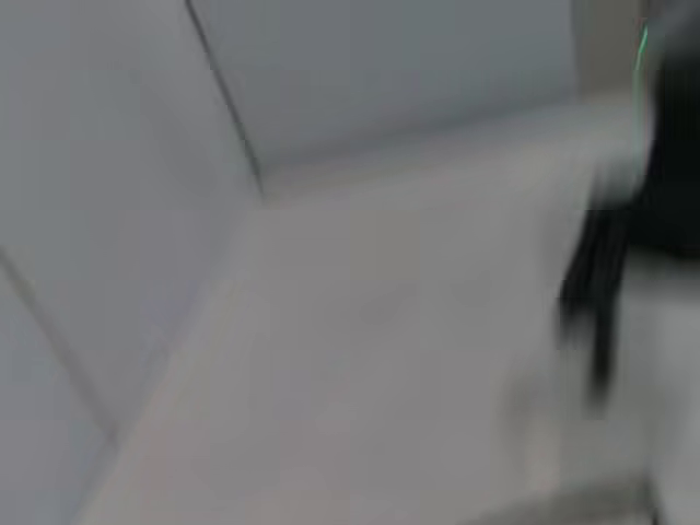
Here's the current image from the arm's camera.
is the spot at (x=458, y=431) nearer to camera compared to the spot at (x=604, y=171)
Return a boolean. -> True
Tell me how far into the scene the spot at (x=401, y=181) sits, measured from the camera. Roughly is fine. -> Around 71cm.
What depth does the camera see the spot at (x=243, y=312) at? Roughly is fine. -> Around 60cm.
